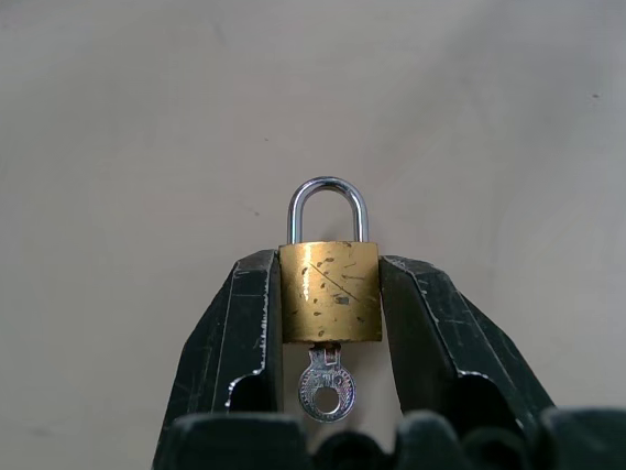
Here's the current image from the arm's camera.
The key located at column 326, row 386 lies at roughly 9.4 centimetres from the camera.
Looking at the brass padlock located at column 330, row 294 and the point at column 390, row 66, what sits nearer the lens is the brass padlock located at column 330, row 294.
From the brass padlock located at column 330, row 294 to the key located at column 326, row 386 it is 2.0 centimetres.
